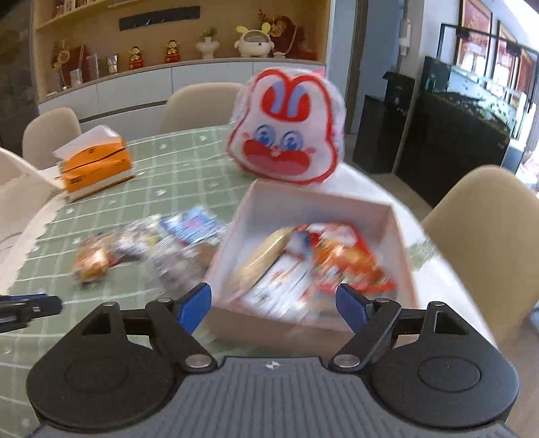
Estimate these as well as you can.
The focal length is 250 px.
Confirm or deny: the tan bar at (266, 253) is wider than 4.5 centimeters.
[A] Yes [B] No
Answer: B
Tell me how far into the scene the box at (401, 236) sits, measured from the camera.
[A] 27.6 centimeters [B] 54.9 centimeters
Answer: A
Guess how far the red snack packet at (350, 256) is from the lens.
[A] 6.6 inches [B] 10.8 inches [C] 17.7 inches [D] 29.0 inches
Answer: B
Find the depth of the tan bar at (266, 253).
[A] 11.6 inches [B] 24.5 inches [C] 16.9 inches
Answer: A
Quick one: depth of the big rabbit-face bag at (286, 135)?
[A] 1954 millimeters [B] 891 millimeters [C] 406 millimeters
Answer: C
